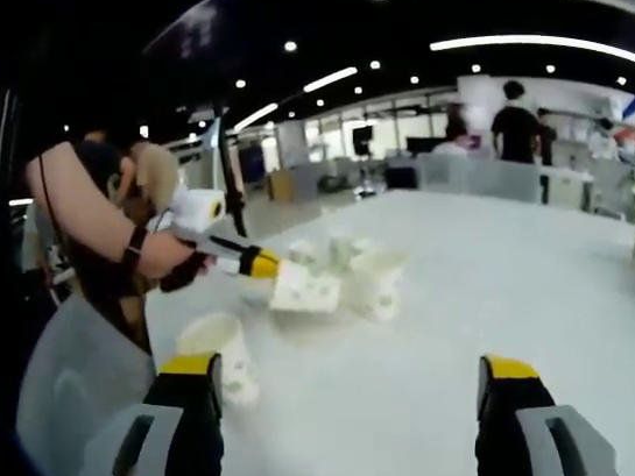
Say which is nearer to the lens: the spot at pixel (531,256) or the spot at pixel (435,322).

spot at pixel (435,322)

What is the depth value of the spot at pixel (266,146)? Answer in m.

5.566

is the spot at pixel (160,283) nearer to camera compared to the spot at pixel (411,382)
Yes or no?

no

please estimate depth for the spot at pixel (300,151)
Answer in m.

5.611

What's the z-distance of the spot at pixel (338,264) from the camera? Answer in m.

0.443

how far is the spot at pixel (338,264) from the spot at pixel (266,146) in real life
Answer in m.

5.745

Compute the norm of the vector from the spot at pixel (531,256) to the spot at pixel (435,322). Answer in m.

0.324

